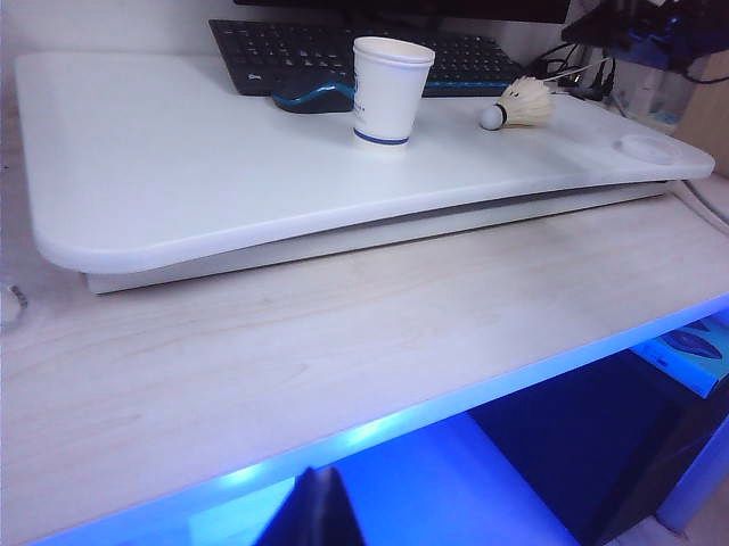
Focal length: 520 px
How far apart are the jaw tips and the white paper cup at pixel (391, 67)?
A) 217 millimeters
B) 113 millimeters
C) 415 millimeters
C
